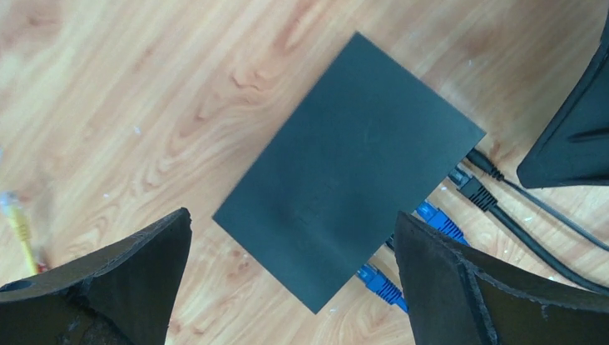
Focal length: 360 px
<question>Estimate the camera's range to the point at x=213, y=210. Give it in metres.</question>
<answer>Roughly 0.281 m</answer>
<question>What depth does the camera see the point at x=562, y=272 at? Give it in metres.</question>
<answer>Roughly 0.224 m</answer>
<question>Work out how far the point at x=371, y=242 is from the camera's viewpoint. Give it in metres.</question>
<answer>Roughly 0.230 m</answer>
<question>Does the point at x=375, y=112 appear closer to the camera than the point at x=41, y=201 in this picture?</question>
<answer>Yes</answer>
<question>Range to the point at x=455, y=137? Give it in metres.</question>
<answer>Roughly 0.214 m</answer>
